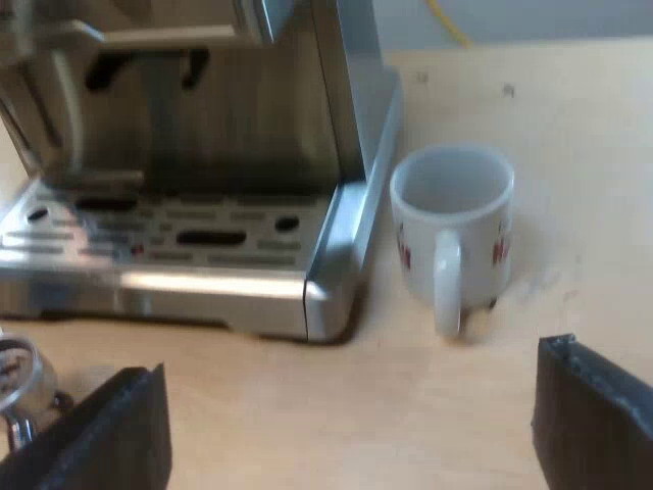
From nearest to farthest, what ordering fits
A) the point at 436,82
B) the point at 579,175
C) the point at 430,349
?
1. the point at 430,349
2. the point at 579,175
3. the point at 436,82

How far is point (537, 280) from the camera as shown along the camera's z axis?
0.345 metres

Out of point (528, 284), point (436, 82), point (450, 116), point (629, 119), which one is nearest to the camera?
point (528, 284)

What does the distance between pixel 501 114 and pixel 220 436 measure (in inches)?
13.36

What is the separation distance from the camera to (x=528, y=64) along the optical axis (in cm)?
55.6

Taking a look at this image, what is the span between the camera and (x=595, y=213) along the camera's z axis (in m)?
0.384

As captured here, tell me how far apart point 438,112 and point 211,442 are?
33.4cm

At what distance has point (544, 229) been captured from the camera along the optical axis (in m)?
0.379

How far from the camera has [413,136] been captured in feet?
1.610

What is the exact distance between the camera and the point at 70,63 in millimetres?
364

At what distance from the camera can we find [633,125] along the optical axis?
1.513ft

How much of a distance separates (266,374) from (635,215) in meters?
0.238

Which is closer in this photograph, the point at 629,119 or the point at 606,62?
the point at 629,119

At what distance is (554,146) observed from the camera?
0.453 m

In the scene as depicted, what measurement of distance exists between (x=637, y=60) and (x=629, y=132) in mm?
117

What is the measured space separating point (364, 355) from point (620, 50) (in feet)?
1.314

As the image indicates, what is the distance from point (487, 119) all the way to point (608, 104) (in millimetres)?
92

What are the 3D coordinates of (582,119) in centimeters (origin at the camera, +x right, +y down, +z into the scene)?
(18.7, -10.4, 47.7)

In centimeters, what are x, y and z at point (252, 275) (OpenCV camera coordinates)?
(-4.3, 1.0, 31.8)

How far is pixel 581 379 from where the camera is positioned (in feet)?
0.299

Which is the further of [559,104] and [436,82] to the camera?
[436,82]

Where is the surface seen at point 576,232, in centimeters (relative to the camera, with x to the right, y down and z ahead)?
(14.3, -1.4, 37.3)

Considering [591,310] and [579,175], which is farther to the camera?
[579,175]
